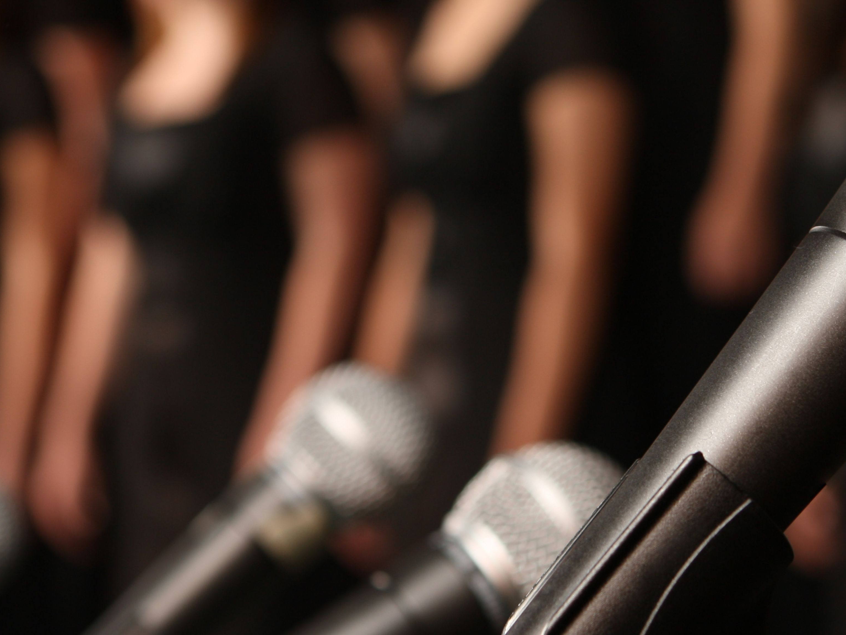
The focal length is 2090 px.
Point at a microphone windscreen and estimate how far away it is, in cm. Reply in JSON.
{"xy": [528, 511], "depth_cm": 65.2}
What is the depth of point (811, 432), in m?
0.524
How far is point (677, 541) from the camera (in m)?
0.525
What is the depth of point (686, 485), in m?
0.527
